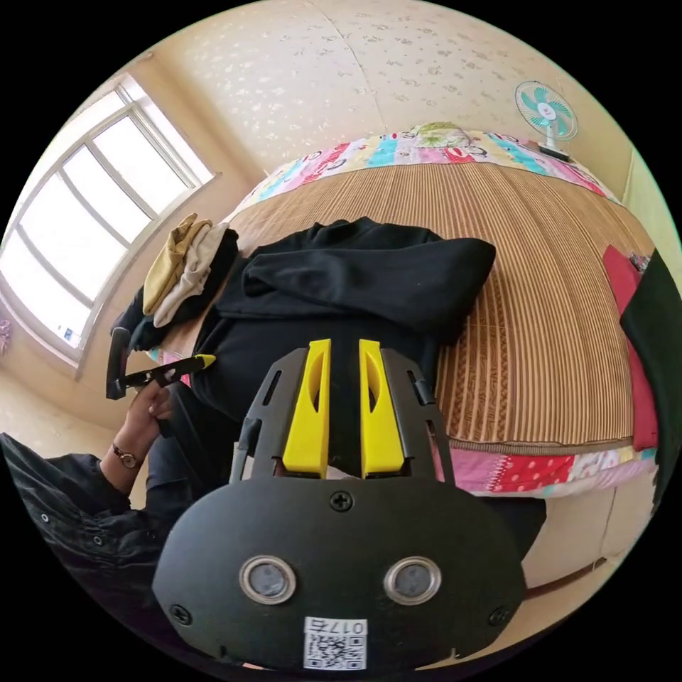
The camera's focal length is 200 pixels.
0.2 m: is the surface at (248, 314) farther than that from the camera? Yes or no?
yes
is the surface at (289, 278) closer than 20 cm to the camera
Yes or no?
no
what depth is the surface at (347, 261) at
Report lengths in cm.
About 34.0 cm.
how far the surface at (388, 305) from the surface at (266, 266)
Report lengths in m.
0.297 m
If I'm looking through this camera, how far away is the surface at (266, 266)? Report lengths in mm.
Its depth is about 407 mm.
